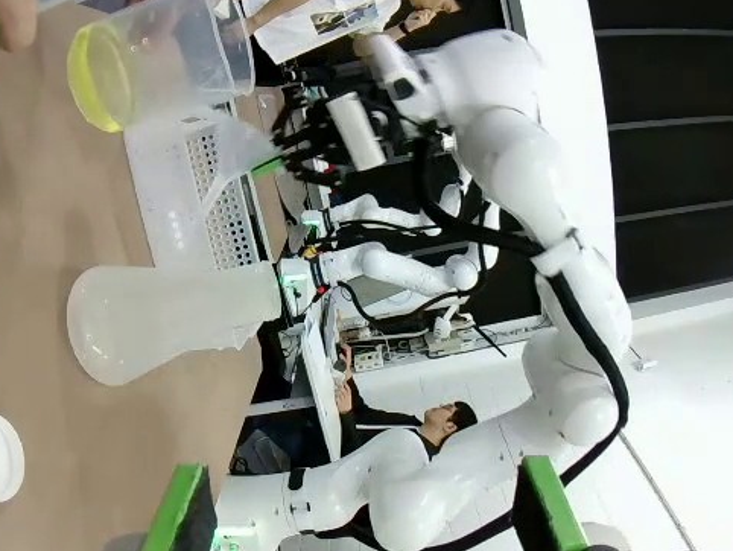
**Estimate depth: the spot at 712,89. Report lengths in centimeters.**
399.1

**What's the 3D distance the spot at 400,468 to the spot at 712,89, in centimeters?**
476.4

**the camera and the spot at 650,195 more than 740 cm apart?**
nope

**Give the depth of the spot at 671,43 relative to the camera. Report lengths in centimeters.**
383.2

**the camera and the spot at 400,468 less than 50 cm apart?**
nope

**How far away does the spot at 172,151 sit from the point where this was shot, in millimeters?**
583

